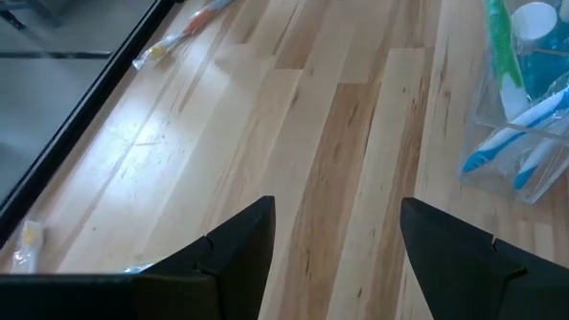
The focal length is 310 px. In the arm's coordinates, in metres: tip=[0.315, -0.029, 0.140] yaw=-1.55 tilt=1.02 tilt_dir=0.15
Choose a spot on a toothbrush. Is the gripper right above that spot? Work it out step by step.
Toothbrush: at (513, 95)
Where the gripper would land: (362, 302)
Error right in the image ≈ 0.104 m
Error up in the image ≈ 0.090 m
Image right, in the arm's axes = (cos(yaw), sin(yaw)) = (cos(-1.55), sin(-1.55)) = (0.021, -1.000)
Image up, in the arm's axes = (-sin(yaw), cos(yaw)) = (1.000, 0.021)
Move = error right × image right + error up × image up = 0.104 × (0.021, -1.000) + 0.090 × (1.000, 0.021) = (0.092, -0.102) m
Goal = tip + move = (0.315, -0.029) + (0.092, -0.102) = (0.407, -0.131) m
Distance to move = √(0.092² + (-0.102)²) = 0.137 m
Lined up (within 0.02 m)? 0.137 ≥ 0.02, so no
